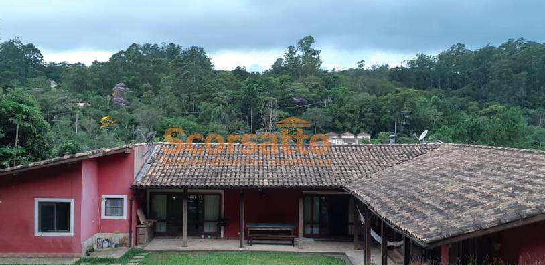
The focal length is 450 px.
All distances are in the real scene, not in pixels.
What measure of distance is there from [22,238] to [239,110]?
3349 centimetres

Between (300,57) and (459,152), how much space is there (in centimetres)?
6437

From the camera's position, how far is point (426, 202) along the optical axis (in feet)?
30.6

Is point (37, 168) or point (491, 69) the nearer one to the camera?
point (37, 168)

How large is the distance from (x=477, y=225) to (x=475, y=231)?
4.1 inches

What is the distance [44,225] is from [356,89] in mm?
53747

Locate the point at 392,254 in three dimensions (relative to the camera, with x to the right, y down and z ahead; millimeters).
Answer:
(3497, 3589, 13414)

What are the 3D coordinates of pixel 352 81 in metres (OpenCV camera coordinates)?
(11.47, -7.27, 66.05)

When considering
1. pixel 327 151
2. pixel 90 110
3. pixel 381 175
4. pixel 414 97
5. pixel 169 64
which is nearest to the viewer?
pixel 381 175

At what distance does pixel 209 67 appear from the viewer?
206 feet

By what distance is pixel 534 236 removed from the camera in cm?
752

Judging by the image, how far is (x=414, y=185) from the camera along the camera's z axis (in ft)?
37.3

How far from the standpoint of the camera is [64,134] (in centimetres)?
3174

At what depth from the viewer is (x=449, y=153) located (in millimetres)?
15314

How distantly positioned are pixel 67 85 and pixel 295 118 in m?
27.6

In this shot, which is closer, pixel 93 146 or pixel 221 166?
pixel 221 166

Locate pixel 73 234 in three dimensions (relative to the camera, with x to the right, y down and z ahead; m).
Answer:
(-5.53, 2.84, 12.25)

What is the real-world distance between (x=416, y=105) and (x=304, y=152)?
34627 millimetres

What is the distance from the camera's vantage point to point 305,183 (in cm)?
1450

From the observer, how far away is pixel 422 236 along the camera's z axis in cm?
713

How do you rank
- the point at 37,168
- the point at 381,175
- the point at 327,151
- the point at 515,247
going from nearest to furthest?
the point at 515,247, the point at 37,168, the point at 381,175, the point at 327,151

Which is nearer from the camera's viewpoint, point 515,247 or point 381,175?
point 515,247

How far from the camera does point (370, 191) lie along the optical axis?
39.7ft
